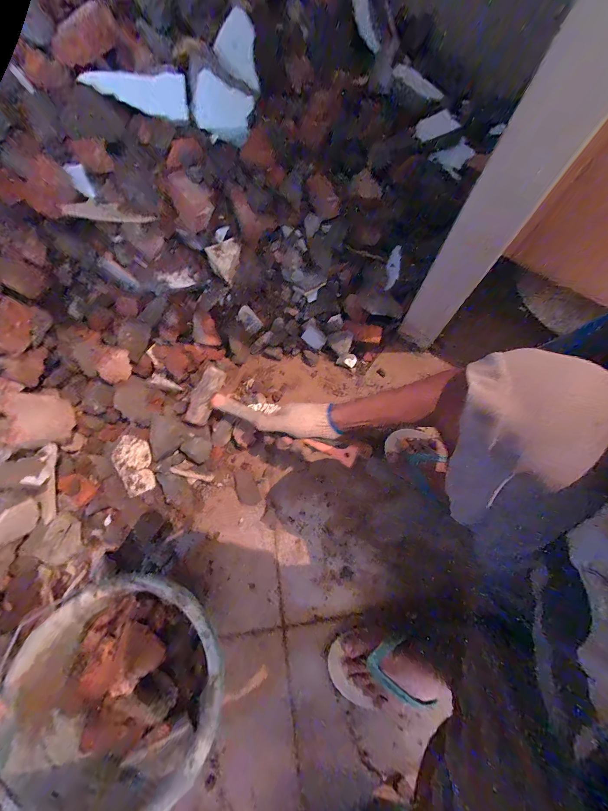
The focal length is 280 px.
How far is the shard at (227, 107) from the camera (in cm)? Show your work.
Endpoints: (192, 97), (248, 130)
Physical size ≈ 12.2 cm
Size in pixels = √((248 - 192)² + (130 - 97)²) = 65 px
Depth = focal length × physical size / size in pixels = 280 × 12.2 / 65 = 52.6 cm
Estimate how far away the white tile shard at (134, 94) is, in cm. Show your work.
Endpoints: (78, 82), (185, 82)
Physical size ≈ 17.9 cm
Size in pixels = 185 - 78 = 107 px
Depth = focal length × physical size / size in pixels = 280 × 17.9 / 107 = 46.8 cm
